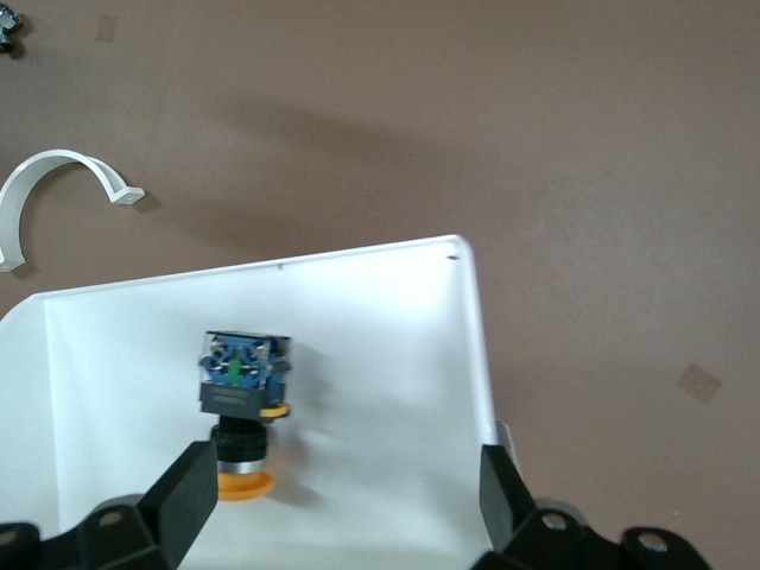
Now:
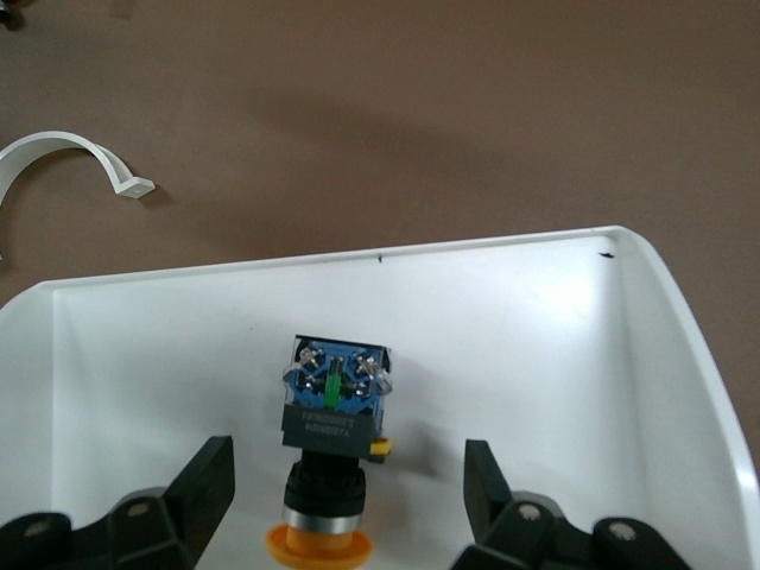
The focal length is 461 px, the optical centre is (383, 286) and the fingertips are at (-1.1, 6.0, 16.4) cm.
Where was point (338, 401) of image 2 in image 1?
[238, 379]
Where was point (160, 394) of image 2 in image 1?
[128, 378]
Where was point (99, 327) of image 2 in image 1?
[79, 327]
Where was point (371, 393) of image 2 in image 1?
[261, 372]
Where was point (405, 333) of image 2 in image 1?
[300, 324]
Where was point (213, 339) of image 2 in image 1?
[162, 333]
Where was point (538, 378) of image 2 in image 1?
[396, 357]
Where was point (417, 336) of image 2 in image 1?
[309, 326]
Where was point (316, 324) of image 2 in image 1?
[236, 319]
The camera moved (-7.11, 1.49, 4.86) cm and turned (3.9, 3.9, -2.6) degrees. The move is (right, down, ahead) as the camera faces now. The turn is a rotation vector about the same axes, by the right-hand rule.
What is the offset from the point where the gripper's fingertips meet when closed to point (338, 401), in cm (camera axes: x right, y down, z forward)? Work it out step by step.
Match in image 1: (238, 379)
Lens distortion: small
Without the rotation = (238, 379) rotated by (-3.9, -3.9, 2.6) degrees = (195, 407)
Shift in x = 195 - 338 = -143 px
Pixels from centre = 195 - 383 = -188 px
Depth = (focal length * move right - pixels from centre * move ahead) / shift = (461 * (-7.11) - (-188) * 4.86) / (-143) = (-3277.71 - (-913.68)) / (-143) = -2364.03 / (-143) = 16.5 cm
Right of the camera = (x - centre x) * depth / focal length = (338 - 383) * 16.5 / 461 = -1.6 cm
Down from the camera = (y - centre y) * depth / focal length = (401 - 286) * 16.5 / 461 = 4.1 cm
Offset = (right, down, depth) - fingertips = (-1.6, 4.1, 16.5) - (-1.1, 6.0, 16.4) = (-0.5, -1.9, 0.1) cm
Is that point where the fingertips would close? maybe
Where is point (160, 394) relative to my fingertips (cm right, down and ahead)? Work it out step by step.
Match in image 1: (128, 378)
Lens distortion: small
Without the rotation = (128, 378) rotated by (-3.9, -3.9, 2.6) degrees = (76, 403)
Shift in x = 76 - 160 = -84 px
Pixels from centre = 76 - 383 = -307 px
Depth = (focal length * move right - pixels from centre * move ahead) / shift = (461 * (-7.11) - (-307) * 4.86) / (-84) = (-3277.71 - (-1492.02)) / (-84) = -1785.69 / (-84) = 21.3 cm
Right of the camera = (x - centre x) * depth / focal length = (160 - 383) * 21.3 / 461 = -10.3 cm
Down from the camera = (y - centre y) * depth / focal length = (394 - 286) * 21.3 / 461 = 5.0 cm
Offset = (right, down, depth) - fingertips = (-10.3, 5.0, 21.3) - (-1.1, 6.0, 16.4) = (-9.2, -1.0, 4.9) cm
Is that point where the fingertips would close? no
